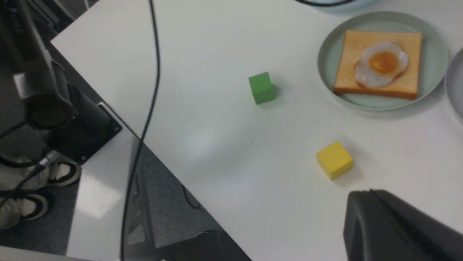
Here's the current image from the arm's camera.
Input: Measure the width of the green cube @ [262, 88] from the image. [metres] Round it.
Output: Around 0.04m, I'd say.
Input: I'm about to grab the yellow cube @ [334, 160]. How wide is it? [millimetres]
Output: 43mm, roughly.
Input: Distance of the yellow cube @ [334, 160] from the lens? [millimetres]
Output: Depth: 449mm.
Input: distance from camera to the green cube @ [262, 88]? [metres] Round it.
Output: 0.53m or so.
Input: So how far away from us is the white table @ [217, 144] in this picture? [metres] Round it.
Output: 0.55m from the camera.
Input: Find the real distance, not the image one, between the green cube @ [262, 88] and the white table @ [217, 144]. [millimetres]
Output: roughly 120mm
